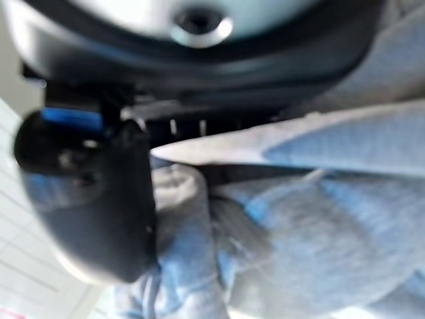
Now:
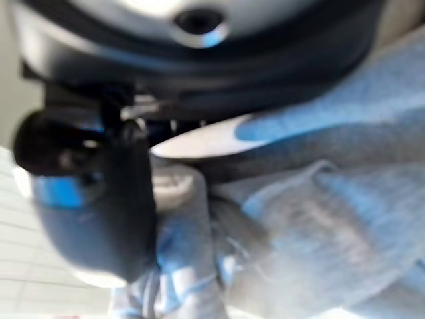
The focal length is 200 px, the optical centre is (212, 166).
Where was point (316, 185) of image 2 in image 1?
moved
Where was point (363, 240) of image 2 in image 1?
moved
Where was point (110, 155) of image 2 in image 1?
on the gripper
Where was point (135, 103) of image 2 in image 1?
on the gripper
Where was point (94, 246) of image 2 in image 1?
moved
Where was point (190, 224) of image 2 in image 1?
moved
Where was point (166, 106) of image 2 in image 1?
on the gripper
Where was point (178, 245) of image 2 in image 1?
moved
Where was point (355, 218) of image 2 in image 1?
moved
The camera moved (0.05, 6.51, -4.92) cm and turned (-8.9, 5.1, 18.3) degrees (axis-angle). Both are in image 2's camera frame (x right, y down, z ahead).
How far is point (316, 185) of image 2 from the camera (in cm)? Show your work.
Same point in image 1: it moved, so can't triangulate
Depth: about 8.3 cm
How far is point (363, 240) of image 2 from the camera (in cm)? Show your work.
Same point in image 1: it moved, so can't triangulate
Depth: about 7.9 cm
